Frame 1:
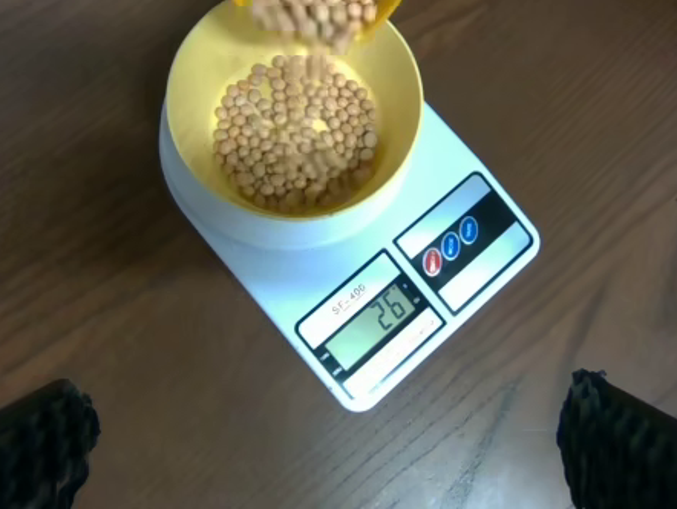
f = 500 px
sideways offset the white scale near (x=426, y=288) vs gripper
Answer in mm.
Around 54 mm to the right.
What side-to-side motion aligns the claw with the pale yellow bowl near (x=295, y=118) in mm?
It's 19 mm to the left.
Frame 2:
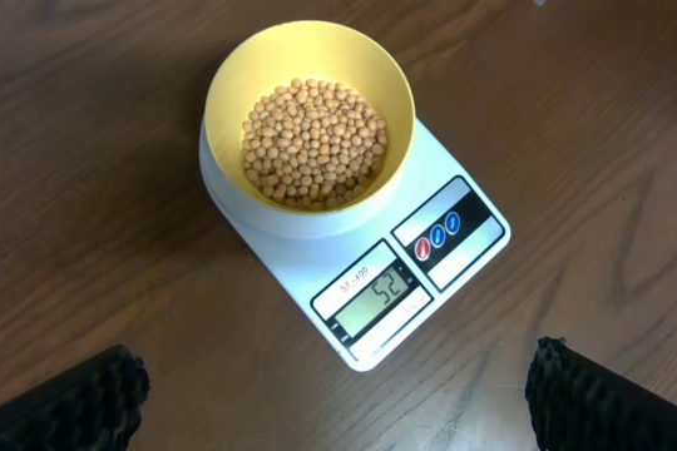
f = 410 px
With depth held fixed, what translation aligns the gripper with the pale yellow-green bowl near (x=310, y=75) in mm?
That's 20 mm to the left and 43 mm up.
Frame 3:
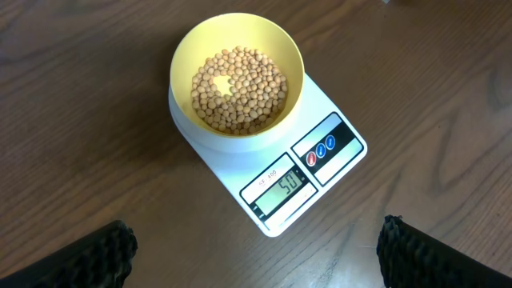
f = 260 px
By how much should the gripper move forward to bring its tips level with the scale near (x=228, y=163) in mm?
The scale near (x=228, y=163): 165 mm.
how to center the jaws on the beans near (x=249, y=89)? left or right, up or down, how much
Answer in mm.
Correction is 9 mm to the left and 6 mm up.
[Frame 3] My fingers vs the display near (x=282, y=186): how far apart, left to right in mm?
For the display near (x=282, y=186): 25 mm to the right.
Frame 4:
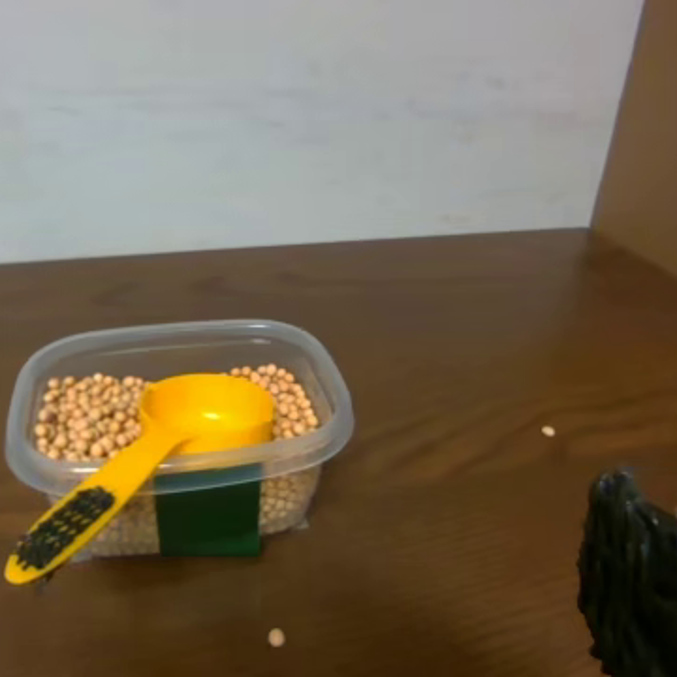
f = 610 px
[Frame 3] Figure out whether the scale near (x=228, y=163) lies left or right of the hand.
left
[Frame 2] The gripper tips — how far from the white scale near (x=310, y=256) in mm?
About 179 mm from the white scale near (x=310, y=256).
